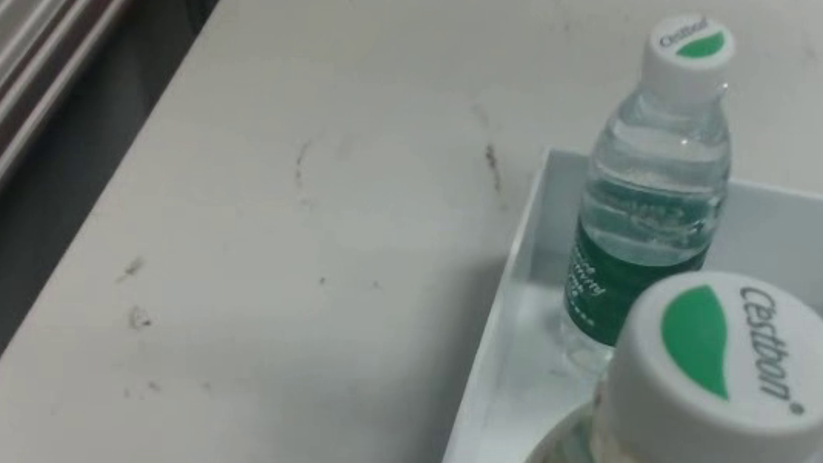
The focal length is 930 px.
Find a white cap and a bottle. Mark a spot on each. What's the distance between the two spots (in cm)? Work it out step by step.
White cap: pixel (691, 49), depth ~ 32.6 cm
Bottle: pixel (660, 160), depth ~ 35.6 cm
Offset across the image ~ 3.3 cm
Depth offset = 35.6 - 32.6 = 3.0 cm
Distance = sqrt(offset across the image**2 + depth offset**2) = sqrt(3.3**2 + 3.0**2) = 4.5 cm
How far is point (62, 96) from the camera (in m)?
0.712
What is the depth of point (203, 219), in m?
0.529
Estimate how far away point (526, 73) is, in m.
0.604
